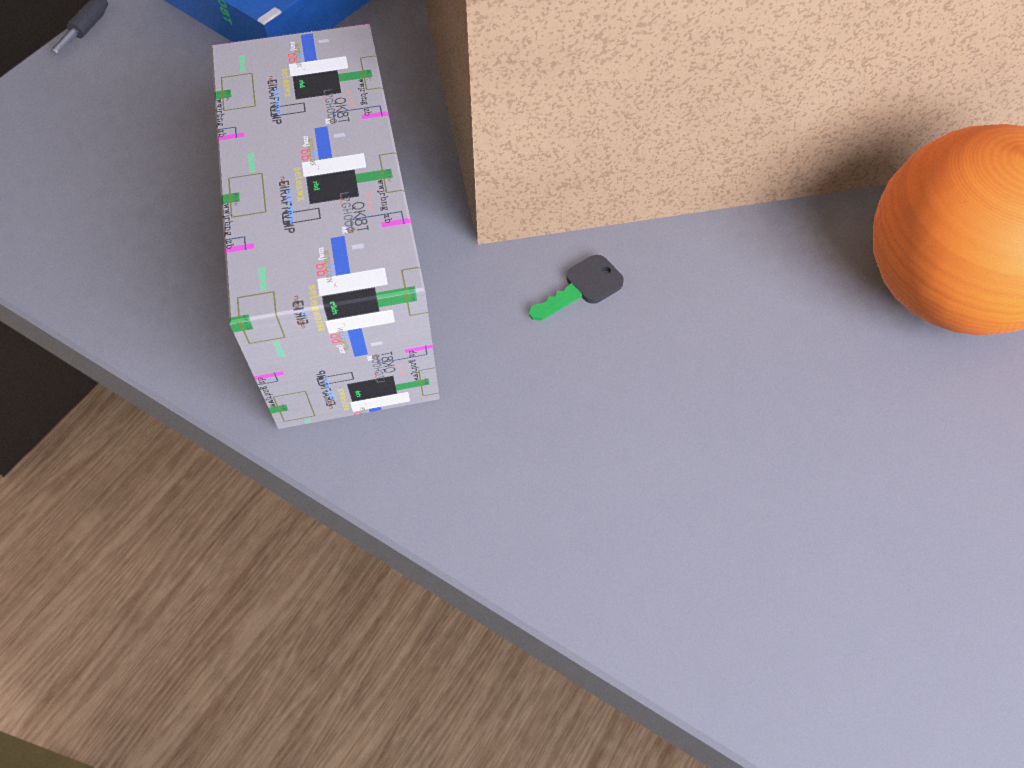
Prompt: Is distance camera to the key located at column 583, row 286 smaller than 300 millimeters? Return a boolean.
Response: false

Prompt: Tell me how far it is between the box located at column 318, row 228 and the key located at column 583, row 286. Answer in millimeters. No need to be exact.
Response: The distance is about 121 millimeters.

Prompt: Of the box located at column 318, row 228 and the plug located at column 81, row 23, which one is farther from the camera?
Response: Looks like the plug.

